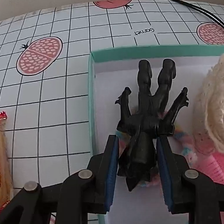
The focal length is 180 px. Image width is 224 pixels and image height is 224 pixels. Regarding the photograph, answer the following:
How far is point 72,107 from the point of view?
17.4cm

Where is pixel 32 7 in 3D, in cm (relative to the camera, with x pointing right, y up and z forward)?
(-18.8, 22.6, 32.7)

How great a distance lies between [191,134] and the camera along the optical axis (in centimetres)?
13.8

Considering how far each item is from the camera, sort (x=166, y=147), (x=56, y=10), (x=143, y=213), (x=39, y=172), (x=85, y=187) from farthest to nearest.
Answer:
1. (x=56, y=10)
2. (x=39, y=172)
3. (x=143, y=213)
4. (x=166, y=147)
5. (x=85, y=187)

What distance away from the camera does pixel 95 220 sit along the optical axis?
0.409ft

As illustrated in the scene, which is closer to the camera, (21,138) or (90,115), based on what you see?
(90,115)

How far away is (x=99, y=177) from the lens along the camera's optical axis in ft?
0.27

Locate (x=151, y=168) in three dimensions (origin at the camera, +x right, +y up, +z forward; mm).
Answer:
(25, -37, 111)

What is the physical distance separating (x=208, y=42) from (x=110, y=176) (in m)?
0.23

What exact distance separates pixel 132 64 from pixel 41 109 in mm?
105

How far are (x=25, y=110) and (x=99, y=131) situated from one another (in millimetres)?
85

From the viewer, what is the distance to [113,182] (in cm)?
9.2

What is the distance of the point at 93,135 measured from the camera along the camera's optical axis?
135 millimetres

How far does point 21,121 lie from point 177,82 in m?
0.17

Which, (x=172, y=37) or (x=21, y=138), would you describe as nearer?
(x=21, y=138)

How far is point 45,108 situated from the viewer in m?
0.17

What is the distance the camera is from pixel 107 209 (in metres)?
0.07
